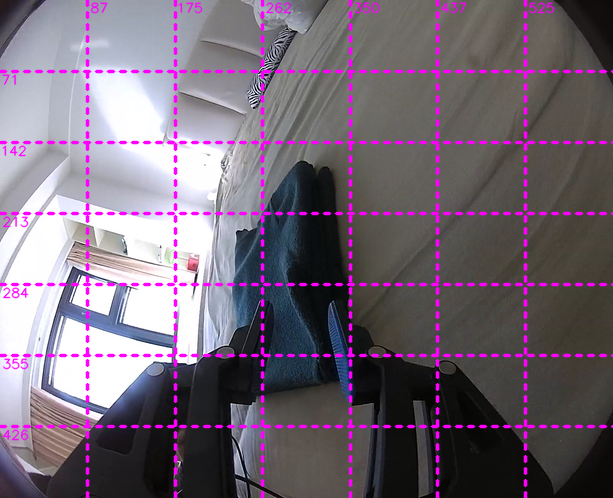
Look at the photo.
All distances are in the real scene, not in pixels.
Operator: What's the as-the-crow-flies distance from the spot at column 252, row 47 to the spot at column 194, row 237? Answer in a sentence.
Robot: A straight line from the spot at column 252, row 47 to the spot at column 194, row 237 would be 1.82 m long.
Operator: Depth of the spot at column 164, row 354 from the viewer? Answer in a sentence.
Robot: From the look of it, the spot at column 164, row 354 is 1.99 m from the camera.
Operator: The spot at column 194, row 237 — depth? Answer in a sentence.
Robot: From the lens, the spot at column 194, row 237 is about 2.20 m away.
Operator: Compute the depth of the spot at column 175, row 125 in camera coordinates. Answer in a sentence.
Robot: In this image, the depth of the spot at column 175, row 125 is roughly 1.61 m.
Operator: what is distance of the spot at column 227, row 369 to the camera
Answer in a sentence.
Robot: The depth of the spot at column 227, row 369 is 0.07 m.
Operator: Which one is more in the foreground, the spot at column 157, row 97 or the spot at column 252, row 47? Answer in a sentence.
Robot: Comparing the spot at column 157, row 97 with the spot at column 252, row 47, the nearer to the camera is the spot at column 252, row 47.
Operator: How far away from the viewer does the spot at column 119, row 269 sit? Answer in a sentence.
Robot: In this image, the depth of the spot at column 119, row 269 is roughly 2.06 m.
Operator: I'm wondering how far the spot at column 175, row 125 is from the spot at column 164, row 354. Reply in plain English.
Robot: Straight-line distance, the spot at column 164, row 354 to the spot at column 175, row 125: 2.24 m.
